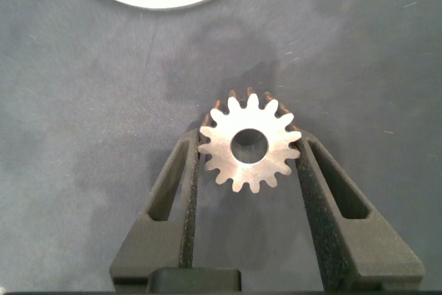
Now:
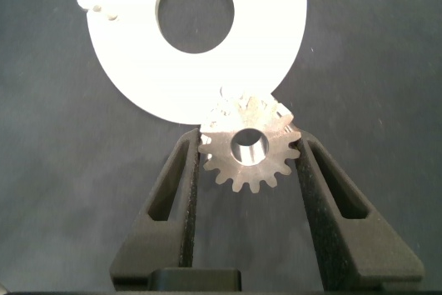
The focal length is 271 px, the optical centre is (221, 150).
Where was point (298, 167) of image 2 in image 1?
on the gripper
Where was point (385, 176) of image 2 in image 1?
[414, 81]
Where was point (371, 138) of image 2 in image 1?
[399, 27]
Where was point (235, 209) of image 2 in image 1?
hidden
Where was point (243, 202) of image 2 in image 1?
hidden
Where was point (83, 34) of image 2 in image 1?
out of view
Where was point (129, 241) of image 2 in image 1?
on the gripper
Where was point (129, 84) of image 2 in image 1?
out of view
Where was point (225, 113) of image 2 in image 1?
moved
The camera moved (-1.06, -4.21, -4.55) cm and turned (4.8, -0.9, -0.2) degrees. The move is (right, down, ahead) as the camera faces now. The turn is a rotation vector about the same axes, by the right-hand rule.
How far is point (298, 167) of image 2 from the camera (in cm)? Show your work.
Match in image 1: it moves with the camera, so can't triangulate
Estimated depth ≈ 11.4 cm
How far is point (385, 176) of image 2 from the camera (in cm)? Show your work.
Match in image 1: (414, 81)
Lens distortion: small
With the camera's turn undone = (414, 81) rotated by (-4.8, 0.9, 0.2) degrees = (417, 105)
Parallax in y = 105 − 176 = -71 px
Pixels from centre = 105 − 150 = -45 px
Depth = (focal length × move down − pixels from centre × move ahead) ÷ parallax = (271 × (-4.21) − (-45) × (-4.55)) ÷ (-71) = (-1140.91 − 204.75) ÷ (-71) = -1345.66 ÷ (-71) = 19.0 cm
